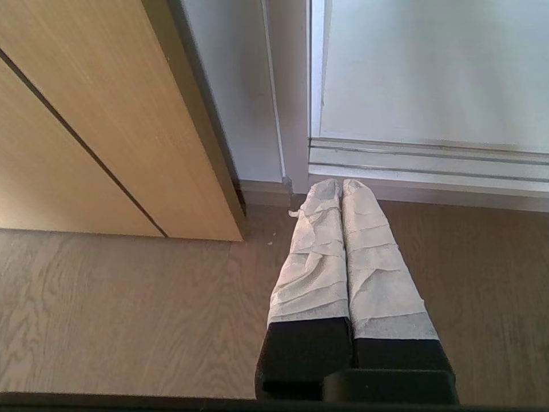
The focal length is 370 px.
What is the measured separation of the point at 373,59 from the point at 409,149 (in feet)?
0.836

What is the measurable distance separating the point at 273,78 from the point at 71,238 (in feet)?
1.759

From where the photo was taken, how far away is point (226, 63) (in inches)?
18.95

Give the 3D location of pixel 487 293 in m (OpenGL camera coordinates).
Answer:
(0.404, -0.165, -0.673)

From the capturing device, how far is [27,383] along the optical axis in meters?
0.659

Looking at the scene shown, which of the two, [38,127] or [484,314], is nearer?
[38,127]

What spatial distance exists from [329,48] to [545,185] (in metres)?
0.554

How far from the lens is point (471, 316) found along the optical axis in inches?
25.88

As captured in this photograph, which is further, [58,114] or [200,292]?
[200,292]

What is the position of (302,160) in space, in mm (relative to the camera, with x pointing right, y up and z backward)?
(53, 84, -693)

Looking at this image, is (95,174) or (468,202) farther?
(468,202)

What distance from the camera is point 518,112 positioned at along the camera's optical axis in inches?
30.04

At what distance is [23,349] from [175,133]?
0.536 m

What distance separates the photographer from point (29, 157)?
1.694 feet

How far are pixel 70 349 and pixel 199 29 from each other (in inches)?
23.04

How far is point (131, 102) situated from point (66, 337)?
502 millimetres

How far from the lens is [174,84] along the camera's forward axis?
0.370m

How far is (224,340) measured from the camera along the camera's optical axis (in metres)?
0.664

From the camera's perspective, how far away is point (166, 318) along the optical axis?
688 mm

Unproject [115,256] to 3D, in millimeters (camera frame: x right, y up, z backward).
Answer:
(-308, -98, -748)

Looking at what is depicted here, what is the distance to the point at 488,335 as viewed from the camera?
641mm
